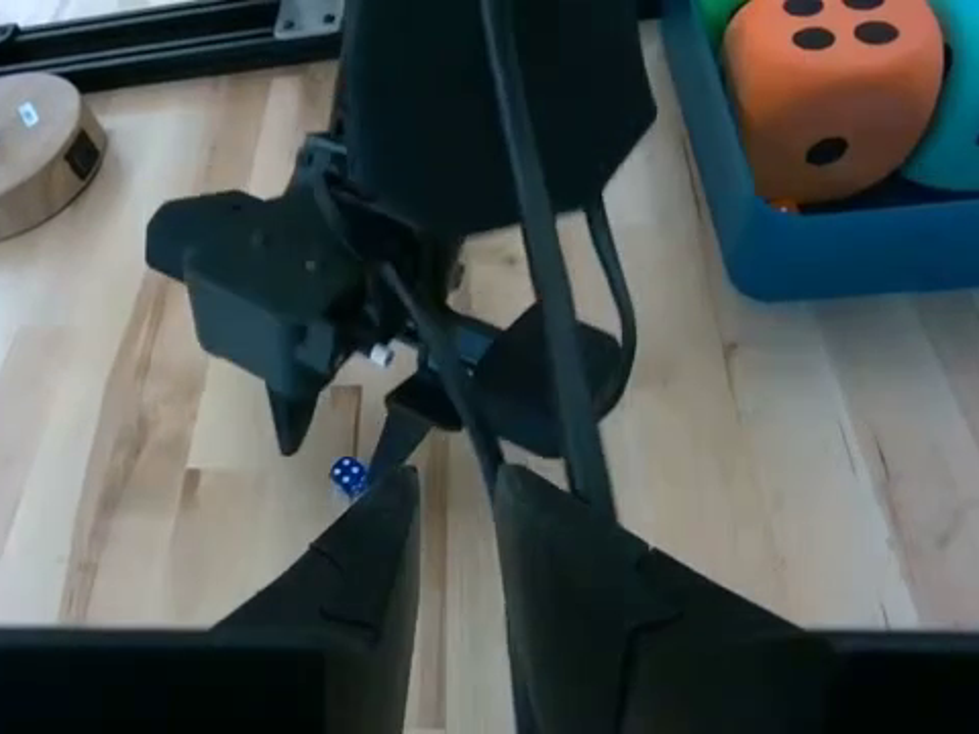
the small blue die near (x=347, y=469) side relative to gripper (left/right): left
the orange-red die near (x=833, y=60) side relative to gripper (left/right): right
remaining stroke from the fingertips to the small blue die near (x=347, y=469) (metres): 0.173
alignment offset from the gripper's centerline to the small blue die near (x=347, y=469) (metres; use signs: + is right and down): (-0.035, 0.090)
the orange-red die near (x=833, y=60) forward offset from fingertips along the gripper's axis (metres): 0.222
